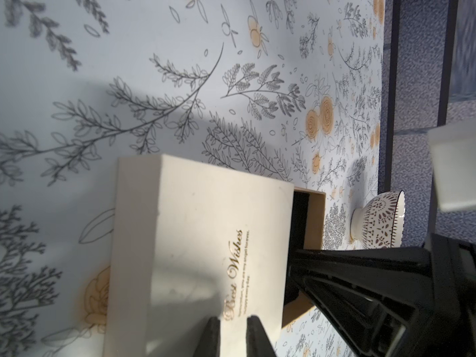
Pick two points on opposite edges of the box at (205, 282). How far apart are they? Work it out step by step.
Real span ≈ 9.2 cm
Edges: (110, 275), (284, 289)
Span in the image = √((284 − 110)² + (289 − 275)²) = 175 px
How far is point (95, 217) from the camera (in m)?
0.09
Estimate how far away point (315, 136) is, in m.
0.24
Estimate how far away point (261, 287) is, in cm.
11.6
